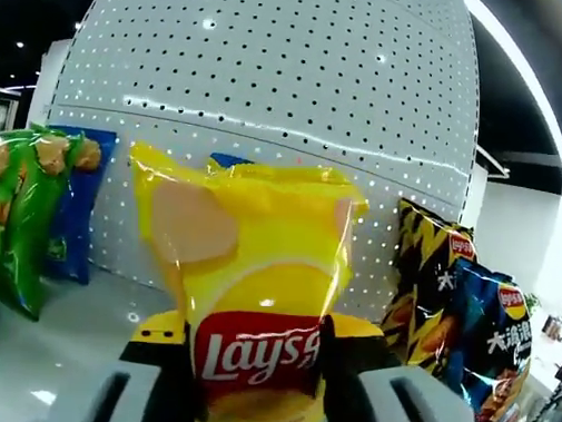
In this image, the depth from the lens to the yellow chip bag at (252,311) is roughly 70 mm.
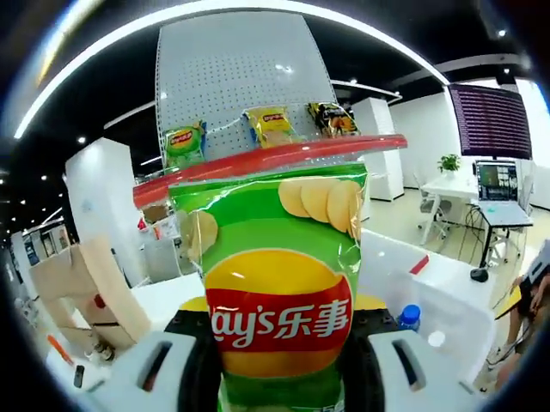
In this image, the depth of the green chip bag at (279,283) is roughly 63 mm.
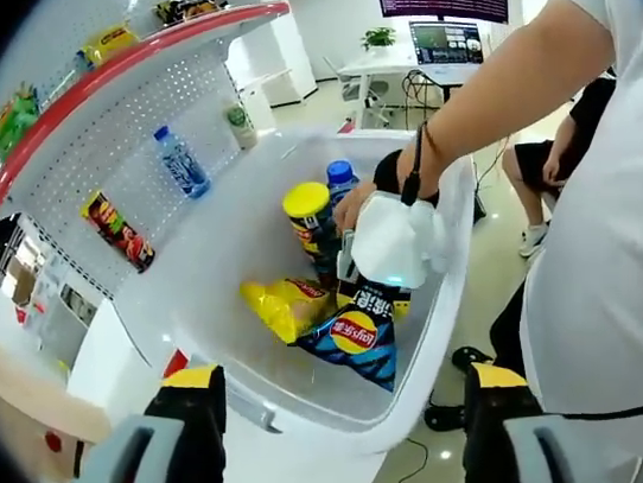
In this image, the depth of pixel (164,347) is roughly 322 mm.
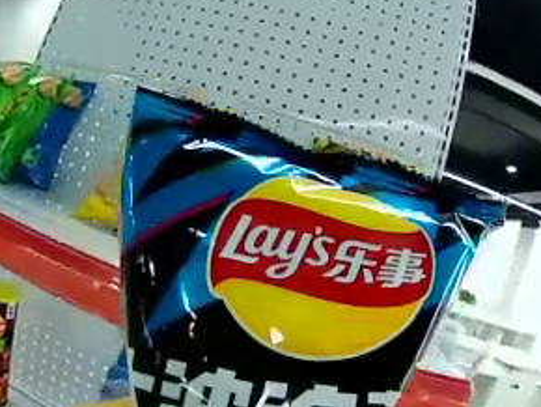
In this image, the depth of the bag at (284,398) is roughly 70 mm.
